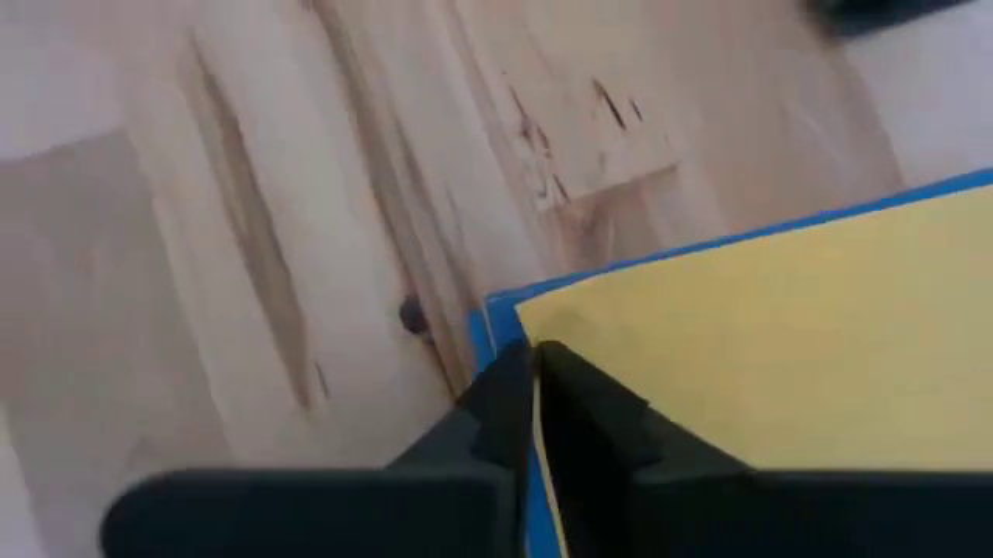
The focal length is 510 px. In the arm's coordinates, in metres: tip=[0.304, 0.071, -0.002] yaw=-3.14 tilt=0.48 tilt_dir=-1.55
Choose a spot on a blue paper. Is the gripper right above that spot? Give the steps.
Blue paper: pixel (500, 323)
Spot straight below the gripper: (540, 364)
Error right in the picture ~ -0.009 m
Error up in the picture ~ 0.010 m
Picture right, in the arm's axes = (cos(yaw), sin(yaw)) = (cos(-3.14), sin(-3.14)) = (-1.000, -0.002)
Picture up, in the arm's axes = (-sin(yaw), cos(yaw)) = (0.002, -1.000)
Move = error right * picture right + error up * picture up = -0.009 * (-1.000, -0.002) + 0.010 * (0.002, -1.000) = (0.009, -0.010) m
Target = tip + move = (0.304, 0.071) + (0.009, -0.010) = (0.313, 0.061) m
Distance to move = sqrt(0.009**2 + (-0.010)**2) = 0.013 m
Lined up (within 0.02 m)? 0.013 < 0.02, so yes
